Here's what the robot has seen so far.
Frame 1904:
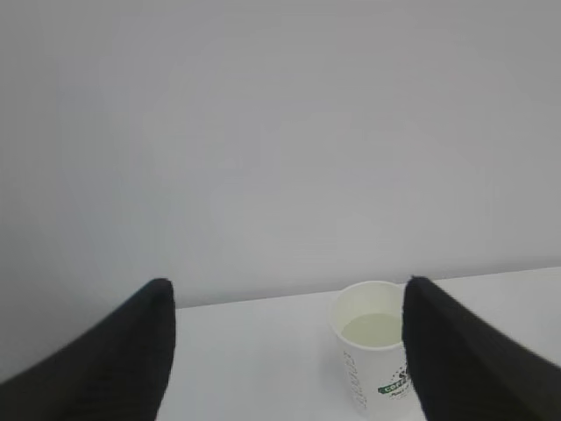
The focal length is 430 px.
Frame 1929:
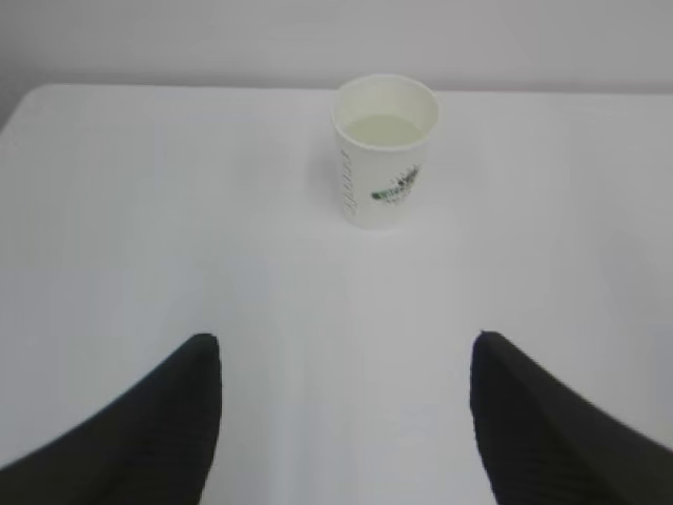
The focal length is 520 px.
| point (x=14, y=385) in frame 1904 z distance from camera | 0.071 m |
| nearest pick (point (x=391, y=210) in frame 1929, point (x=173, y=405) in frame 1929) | point (x=173, y=405) in frame 1929 |
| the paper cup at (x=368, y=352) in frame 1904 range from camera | 0.361 m |
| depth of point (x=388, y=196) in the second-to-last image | 0.570 m |
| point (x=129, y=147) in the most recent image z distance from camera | 0.539 m |
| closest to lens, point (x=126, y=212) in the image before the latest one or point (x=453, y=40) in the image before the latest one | point (x=453, y=40) in the image before the latest one |
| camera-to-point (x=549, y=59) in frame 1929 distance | 0.597 m |
